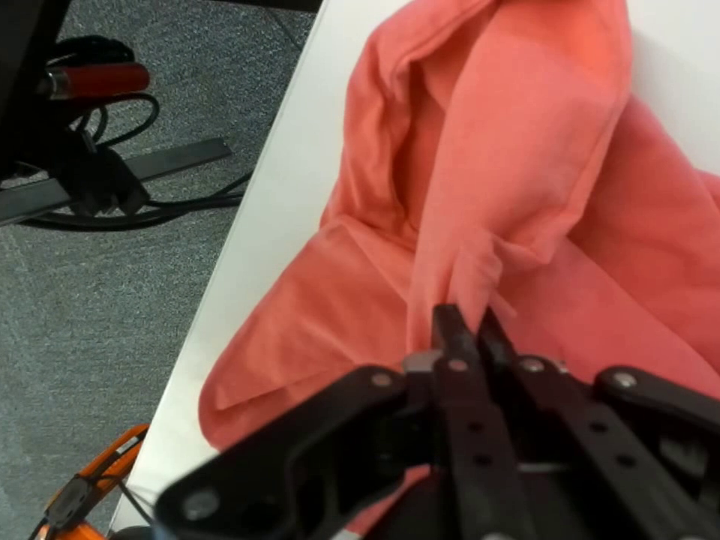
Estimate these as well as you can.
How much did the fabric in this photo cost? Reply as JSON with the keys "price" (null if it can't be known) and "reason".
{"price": null, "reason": "The photo doesn't show what the fabric cost."}
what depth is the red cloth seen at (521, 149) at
About 17.4 centimeters.
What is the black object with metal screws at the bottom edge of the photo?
It is a robotic gripper.
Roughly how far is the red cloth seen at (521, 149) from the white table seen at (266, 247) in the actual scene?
About 16.8 centimeters.
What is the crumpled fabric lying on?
The fabric is lying on a white table.
